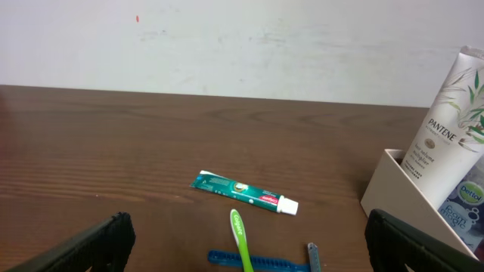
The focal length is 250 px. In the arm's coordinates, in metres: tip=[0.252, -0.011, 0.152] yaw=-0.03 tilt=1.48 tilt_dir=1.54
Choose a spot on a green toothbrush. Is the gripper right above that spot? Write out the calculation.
Green toothbrush: at (236, 220)
Going straight down, the gripper lands: below the image
Gap right in the image ~ 0.005 m
Gap up in the image ~ 0.124 m
Image right, in the arm's axes = (cos(yaw), sin(yaw)) = (cos(-0.03), sin(-0.03)) = (1.000, -0.030)
Image up, in the arm's axes = (-sin(yaw), cos(yaw)) = (0.030, 1.000)
Move = gap right * image right + gap up * image up = 0.005 * (1.000, -0.030) + 0.124 * (0.030, 1.000) = (0.009, 0.124) m
New position = tip + move = (0.252, -0.011) + (0.009, 0.124) = (0.261, 0.113) m
Distance to move = sqrt(0.009**2 + 0.124**2) = 0.124 m
Lined up (within 0.02 m)? 0.124 >= 0.02, so no
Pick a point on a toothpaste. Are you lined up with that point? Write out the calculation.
Toothpaste: at (210, 182)
Going straight down, the gripper lands: below the image
Gap right in the image ~ -0.032 m
Gap up in the image ~ 0.189 m
Image right, in the arm's axes = (cos(yaw), sin(yaw)) = (cos(-0.03), sin(-0.03)) = (1.000, -0.030)
Image up, in the arm's axes = (-sin(yaw), cos(yaw)) = (0.030, 1.000)
Move = gap right * image right + gap up * image up = -0.032 * (1.000, -0.030) + 0.189 * (0.030, 1.000) = (-0.026, 0.190) m
New position = tip + move = (0.252, -0.011) + (-0.026, 0.190) = (0.226, 0.179) m
Distance to move = sqrt((-0.026)**2 + 0.190**2) = 0.192 m
Lined up (within 0.02 m)? 0.192 >= 0.02, so no
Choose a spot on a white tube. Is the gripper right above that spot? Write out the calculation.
White tube: at (446, 150)
Going straight down, the gripper lands: below the image
Gap right in the image ~ 0.189 m
Gap up in the image ~ 0.121 m
Image right, in the arm's axes = (cos(yaw), sin(yaw)) = (cos(-0.03), sin(-0.03)) = (1.000, -0.030)
Image up, in the arm's axes = (-sin(yaw), cos(yaw)) = (0.030, 1.000)
Move = gap right * image right + gap up * image up = 0.189 * (1.000, -0.030) + 0.121 * (0.030, 1.000) = (0.193, 0.115) m
New position = tip + move = (0.252, -0.011) + (0.193, 0.115) = (0.445, 0.104) m
Distance to move = sqrt(0.193**2 + 0.115**2) = 0.225 m
Lined up (within 0.02 m)? 0.225 >= 0.02, so no
